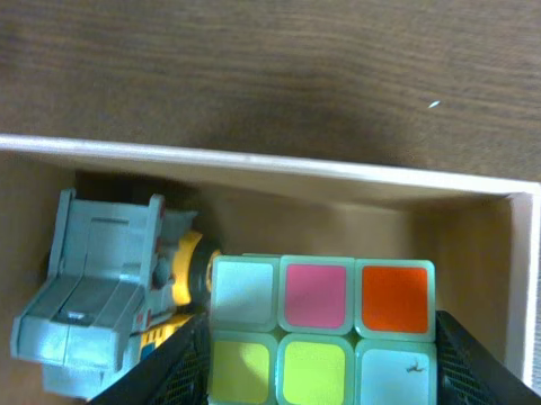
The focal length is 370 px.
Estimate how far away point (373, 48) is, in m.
0.217
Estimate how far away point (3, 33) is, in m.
0.250
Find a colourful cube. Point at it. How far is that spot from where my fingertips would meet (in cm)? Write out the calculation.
Where the fingertips would meet: at (305, 335), depth ≈ 9.5 cm
Colourful cube: at (393, 281), depth ≈ 8.5 cm
Ahead = object depth - fingertip depth = 8.5 - 9.5 = -1.0 cm
Right of the fingertips ≈ 2.0 cm
Down from the fingertips ≈ -1.6 cm
Total distance = √(ahead² + right² + down²) = √((-1.0)² + 2.0² + (-1.6)²) = 2.7 cm
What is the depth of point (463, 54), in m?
0.211
